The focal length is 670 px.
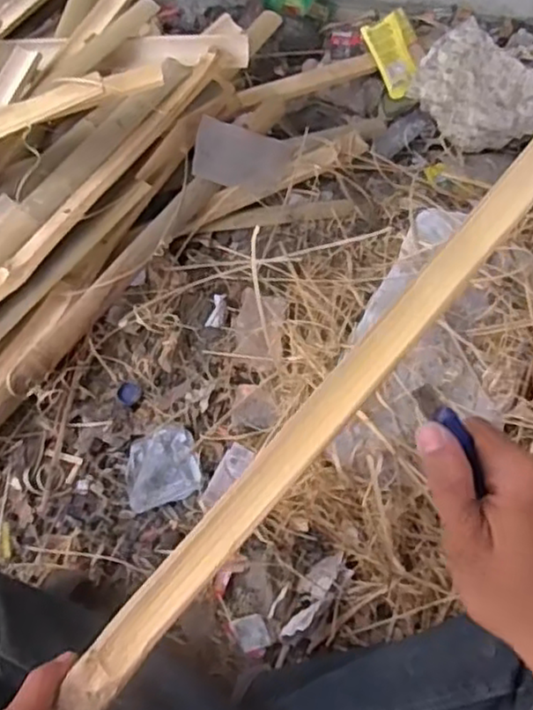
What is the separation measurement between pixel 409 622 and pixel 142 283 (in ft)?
1.751

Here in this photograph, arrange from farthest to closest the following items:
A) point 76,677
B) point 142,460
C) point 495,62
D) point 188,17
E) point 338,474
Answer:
1. point 188,17
2. point 495,62
3. point 142,460
4. point 338,474
5. point 76,677

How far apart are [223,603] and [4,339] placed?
0.394m

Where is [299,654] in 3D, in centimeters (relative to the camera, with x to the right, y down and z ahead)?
(3.5, 31.9, 71.5)

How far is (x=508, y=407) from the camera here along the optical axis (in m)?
0.730

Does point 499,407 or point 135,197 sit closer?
point 499,407

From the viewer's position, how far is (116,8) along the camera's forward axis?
0.916 m

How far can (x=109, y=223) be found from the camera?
844 mm

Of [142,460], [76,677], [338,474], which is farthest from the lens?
[142,460]

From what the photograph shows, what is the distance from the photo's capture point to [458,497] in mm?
341

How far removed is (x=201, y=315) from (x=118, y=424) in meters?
0.184

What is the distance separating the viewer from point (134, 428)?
82.1 centimetres

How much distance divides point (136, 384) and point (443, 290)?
0.530 m

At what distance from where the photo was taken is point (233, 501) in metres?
0.369

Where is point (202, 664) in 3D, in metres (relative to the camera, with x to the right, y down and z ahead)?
(-0.068, 0.328, 0.711)

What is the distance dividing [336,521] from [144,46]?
66.2 centimetres

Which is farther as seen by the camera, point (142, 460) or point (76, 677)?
point (142, 460)

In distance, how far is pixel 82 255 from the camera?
0.833 meters

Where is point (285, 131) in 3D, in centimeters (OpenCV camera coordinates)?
(3.1, -34.8, 104.3)

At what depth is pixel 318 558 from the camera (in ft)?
2.473

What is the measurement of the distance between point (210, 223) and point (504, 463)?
2.176 ft

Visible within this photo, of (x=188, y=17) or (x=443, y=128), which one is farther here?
(x=188, y=17)

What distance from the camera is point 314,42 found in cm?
110.3
